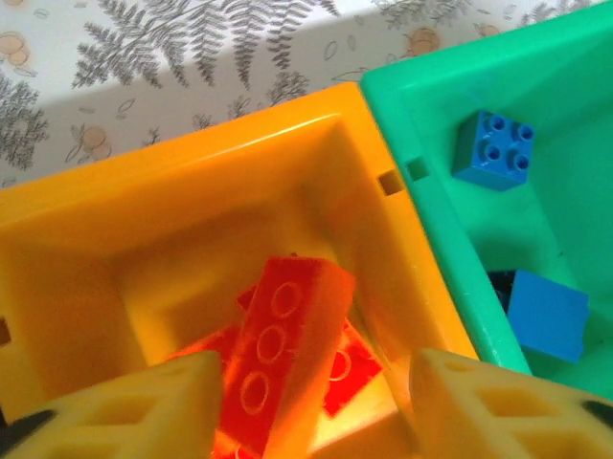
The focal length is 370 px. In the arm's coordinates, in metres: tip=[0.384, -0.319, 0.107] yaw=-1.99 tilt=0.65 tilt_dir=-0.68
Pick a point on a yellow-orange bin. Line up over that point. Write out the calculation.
Yellow-orange bin: pixel (192, 172)
Where the gripper would land: (301, 351)
Error right in the image: about -0.033 m
Error up in the image: about 0.053 m
Image right, in the arm's axes = (cos(yaw), sin(yaw)) = (cos(-1.99), sin(-1.99)) = (-0.407, -0.913)
Image up, in the arm's axes = (-sin(yaw), cos(yaw)) = (0.913, -0.407)
Move = error right * image right + error up * image up = -0.033 * (-0.407, -0.913) + 0.053 * (0.913, -0.407) = (0.062, 0.009) m
Goal = tip + move = (0.384, -0.319) + (0.062, 0.009) = (0.446, -0.310) m
Distance to move = sqrt(0.062^2 + 0.009^2) = 0.063 m
Already lined up (within 0.02 m)? 0.063 >= 0.02, so no
